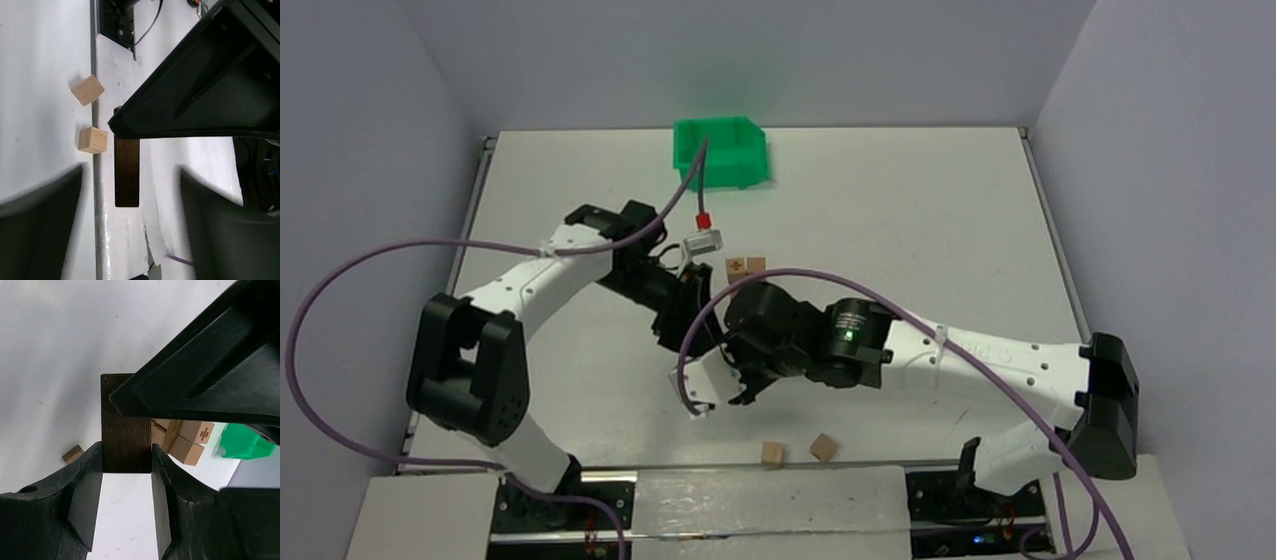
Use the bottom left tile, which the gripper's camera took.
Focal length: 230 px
Input: How far back from the lens is the wood block tower located at column 191, row 438? In cm, please.
Output: 29.9
Input: Does the camera see the spot at pixel column 17, row 429 at a greater distance than the dark brown wooden bar located at column 125, row 425? Answer yes or no.
Output: yes
Input: how far apart the dark brown wooden bar located at column 125, row 425 and the wood block tower located at column 191, row 438
In cm, please.
Output: 18.0
